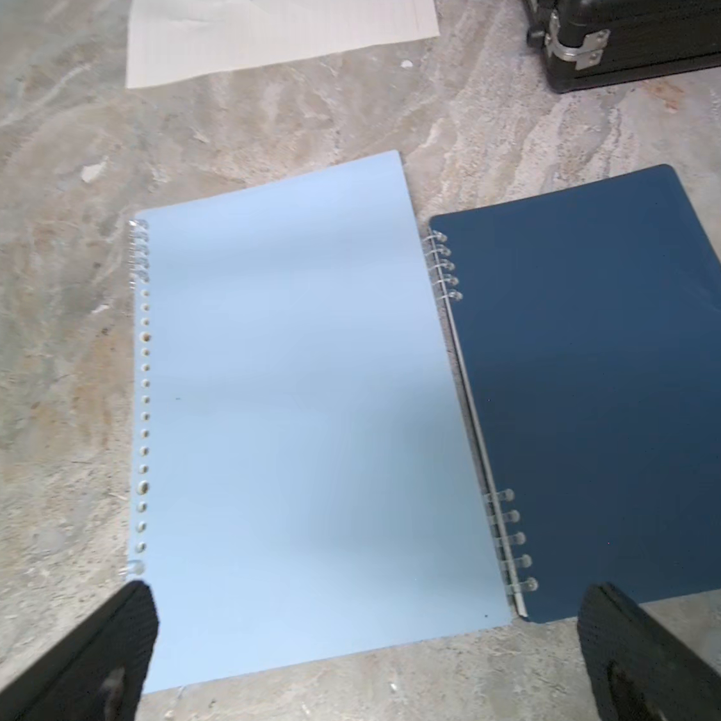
Question: Report fingertip-to-black case at column 609, row 31 range. [inches]
Answer: about 12.6 in

Question: Report fingertip-to-thin pale torn page at column 204, row 28 range. [inches]
Answer: about 17.2 in

Question: Report fingertip-to-light blue cover at column 315, row 538 range. [inches]
Answer: about 5.4 in

